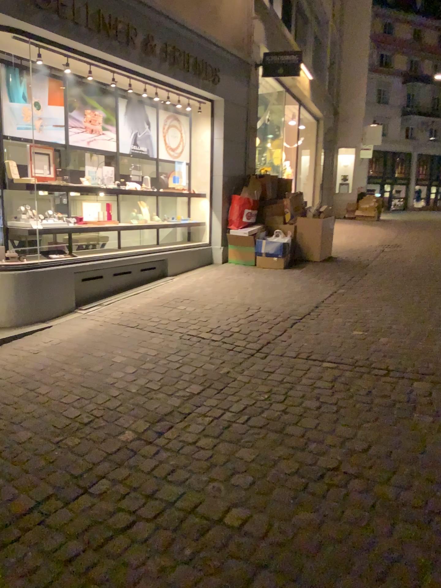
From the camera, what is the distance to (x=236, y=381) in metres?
3.19

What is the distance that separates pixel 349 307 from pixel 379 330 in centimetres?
69

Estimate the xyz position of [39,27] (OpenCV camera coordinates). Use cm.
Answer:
(-145, -209, 390)

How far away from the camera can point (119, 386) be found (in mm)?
3168

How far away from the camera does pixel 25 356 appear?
3633mm

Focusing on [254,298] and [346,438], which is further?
[254,298]

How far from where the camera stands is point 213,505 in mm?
2004

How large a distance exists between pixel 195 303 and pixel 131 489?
2807 millimetres

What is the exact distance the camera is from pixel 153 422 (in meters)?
2.72

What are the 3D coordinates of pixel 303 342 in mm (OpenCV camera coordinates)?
(656, 429, 3809)

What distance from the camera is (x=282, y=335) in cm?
399

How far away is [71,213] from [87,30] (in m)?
1.69

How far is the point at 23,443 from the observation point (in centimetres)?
254

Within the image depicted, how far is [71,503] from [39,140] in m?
3.59

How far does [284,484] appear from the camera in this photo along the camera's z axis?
2.09m

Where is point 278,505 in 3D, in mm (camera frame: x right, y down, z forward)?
(236, 882, 1965)

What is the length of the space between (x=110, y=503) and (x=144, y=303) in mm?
2927

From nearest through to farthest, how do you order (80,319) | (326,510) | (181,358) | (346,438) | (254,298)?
(326,510), (346,438), (181,358), (80,319), (254,298)

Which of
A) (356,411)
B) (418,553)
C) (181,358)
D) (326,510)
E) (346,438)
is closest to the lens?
(418,553)

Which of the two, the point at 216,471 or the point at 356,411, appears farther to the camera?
the point at 356,411

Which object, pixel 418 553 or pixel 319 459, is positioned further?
pixel 319 459

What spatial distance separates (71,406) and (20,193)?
97.8 inches

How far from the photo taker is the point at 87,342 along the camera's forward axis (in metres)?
3.90
